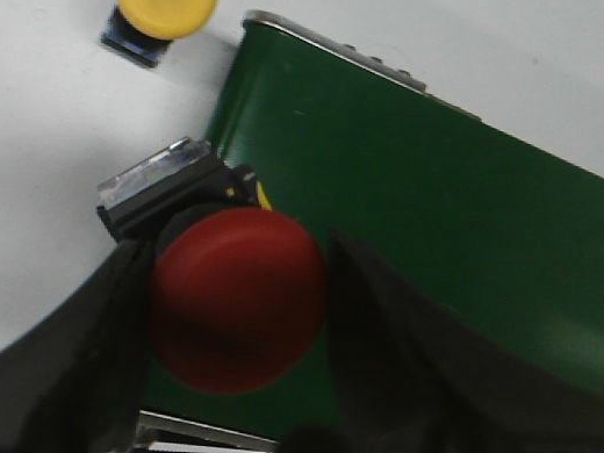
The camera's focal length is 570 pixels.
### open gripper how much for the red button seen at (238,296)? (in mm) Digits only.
35

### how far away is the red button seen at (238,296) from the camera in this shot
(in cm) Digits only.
10.9

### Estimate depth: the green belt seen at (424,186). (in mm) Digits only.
243

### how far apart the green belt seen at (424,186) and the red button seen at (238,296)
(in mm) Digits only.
156

